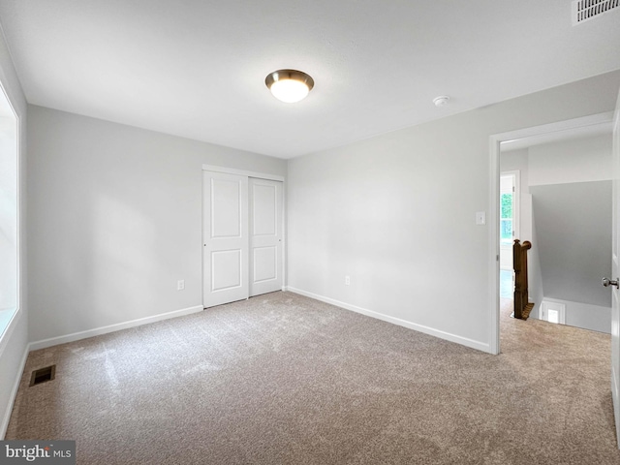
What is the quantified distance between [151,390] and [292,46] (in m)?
2.63

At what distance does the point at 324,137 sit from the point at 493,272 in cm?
251

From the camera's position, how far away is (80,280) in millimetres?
2873

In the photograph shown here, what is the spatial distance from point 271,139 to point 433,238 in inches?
96.8

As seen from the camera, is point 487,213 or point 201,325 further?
point 201,325

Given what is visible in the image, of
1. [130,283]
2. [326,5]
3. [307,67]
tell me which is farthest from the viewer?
[130,283]

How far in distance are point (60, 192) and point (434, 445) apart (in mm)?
3868

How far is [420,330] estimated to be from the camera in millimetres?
3111

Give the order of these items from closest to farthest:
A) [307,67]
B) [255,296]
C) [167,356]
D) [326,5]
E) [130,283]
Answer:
[326,5] < [307,67] < [167,356] < [130,283] < [255,296]

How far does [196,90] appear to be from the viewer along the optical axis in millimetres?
2295

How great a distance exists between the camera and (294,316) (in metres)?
3.58

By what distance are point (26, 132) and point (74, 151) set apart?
36 cm

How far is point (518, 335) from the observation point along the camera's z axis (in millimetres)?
2959

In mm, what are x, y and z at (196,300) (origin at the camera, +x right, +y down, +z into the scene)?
(-1611, 967, 3768)

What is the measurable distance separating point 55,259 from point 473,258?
4269mm

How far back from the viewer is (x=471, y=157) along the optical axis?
2695 mm

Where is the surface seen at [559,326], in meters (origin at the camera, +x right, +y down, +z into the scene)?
(2.97, 1.13, 3.17)

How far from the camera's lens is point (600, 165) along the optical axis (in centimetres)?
338

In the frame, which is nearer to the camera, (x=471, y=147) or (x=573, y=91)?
(x=573, y=91)

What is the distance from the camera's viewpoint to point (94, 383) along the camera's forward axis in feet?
6.84

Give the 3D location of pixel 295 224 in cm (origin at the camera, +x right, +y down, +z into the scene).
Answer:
(-25, -15, 476)

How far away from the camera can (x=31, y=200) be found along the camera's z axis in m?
2.60

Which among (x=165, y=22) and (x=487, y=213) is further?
(x=487, y=213)
